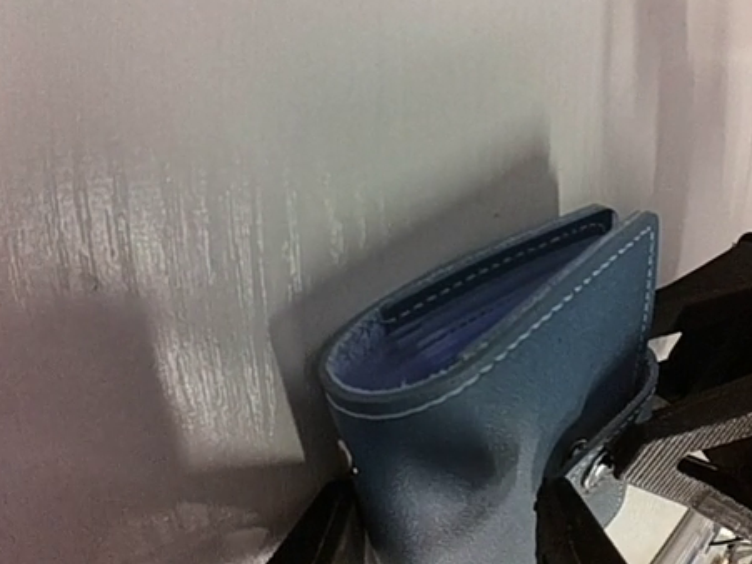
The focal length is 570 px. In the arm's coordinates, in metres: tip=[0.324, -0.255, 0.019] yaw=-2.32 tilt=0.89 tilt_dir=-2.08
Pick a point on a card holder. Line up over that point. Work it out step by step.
Card holder: pixel (467, 386)
Where the gripper would land: (445, 508)
Gap right in the picture ≈ -0.005 m, ignoring height (the point only appears right of the landing spot because of the viewpoint)
Gap up in the picture ≈ 0.033 m
Picture right, in the arm's axes = (cos(yaw), sin(yaw)) = (cos(-2.32), sin(-2.32)) = (-0.681, -0.732)
Picture up, in the arm's axes = (-sin(yaw), cos(yaw)) = (0.732, -0.681)
Move = gap right × picture right + gap up × picture up = -0.005 × (-0.681, -0.732) + 0.033 × (0.732, -0.681) = (0.028, -0.019) m
Target = tip + move = (0.324, -0.255) + (0.028, -0.019) = (0.352, -0.274) m
Length of the move = √(0.028² + (-0.019)²) = 0.034 m
Lined up before the move (within 0.02 m)? 0.034 ≥ 0.02, so no
